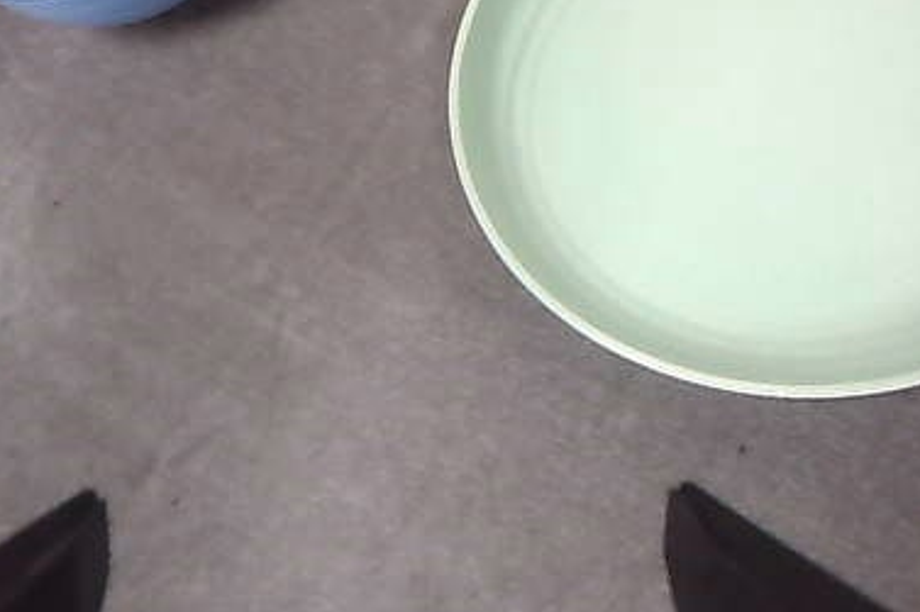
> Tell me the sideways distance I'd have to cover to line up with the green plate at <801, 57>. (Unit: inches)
5.0 right
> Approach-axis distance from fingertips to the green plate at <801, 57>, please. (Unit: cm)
23.0
